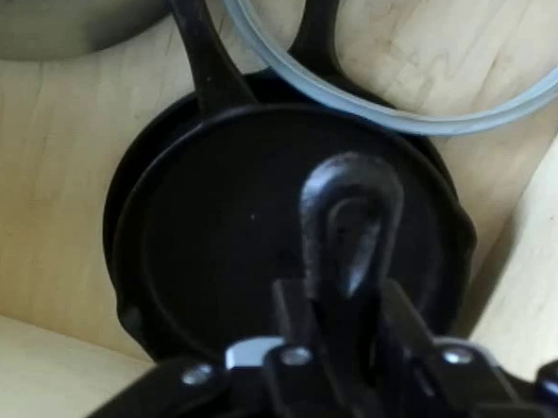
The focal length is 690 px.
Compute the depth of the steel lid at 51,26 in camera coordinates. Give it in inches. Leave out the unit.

17.5

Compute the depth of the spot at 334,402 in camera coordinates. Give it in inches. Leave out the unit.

4.4

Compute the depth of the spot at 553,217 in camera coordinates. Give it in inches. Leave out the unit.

18.3

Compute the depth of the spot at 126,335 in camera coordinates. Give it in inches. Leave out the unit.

22.5

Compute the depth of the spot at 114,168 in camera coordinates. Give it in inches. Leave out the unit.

20.2

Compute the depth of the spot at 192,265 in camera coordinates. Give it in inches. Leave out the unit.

20.9

